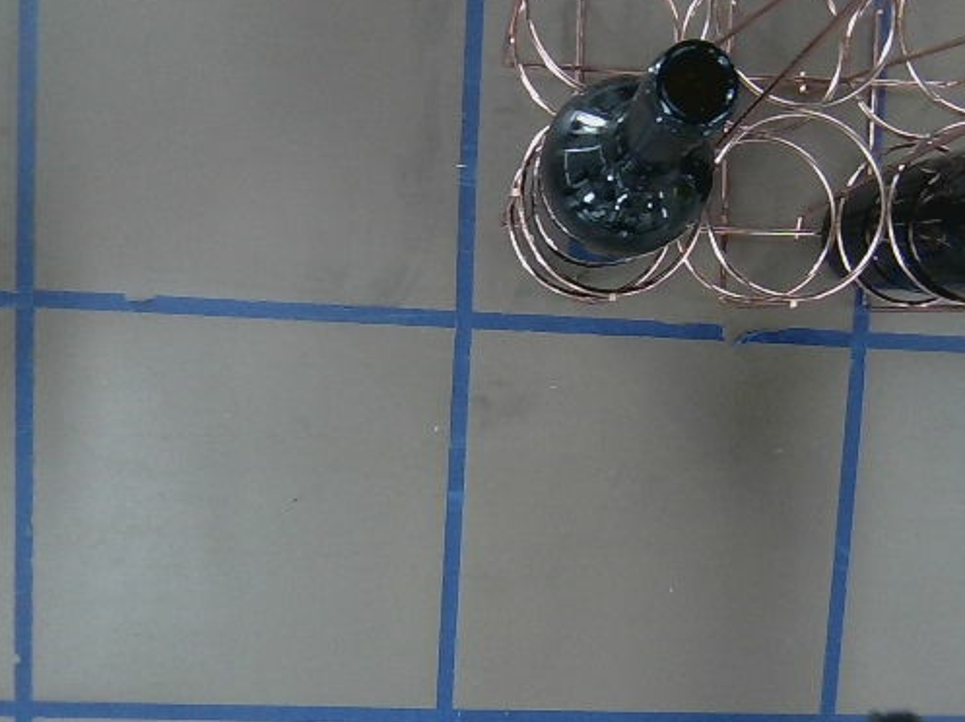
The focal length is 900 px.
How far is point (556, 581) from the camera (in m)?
0.540
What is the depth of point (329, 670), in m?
0.534
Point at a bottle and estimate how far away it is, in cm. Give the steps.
Position in the image: (628, 152)
Endpoints: (611, 78), (685, 230)
Apparent span = sqrt((685 - 611)^2 + (230 - 78)^2) = 169 px
True span: about 6.7 cm
Depth = focal length * true span / apparent span = 900 * 6.7 / 169 = 35.7 cm
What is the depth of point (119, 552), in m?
0.518
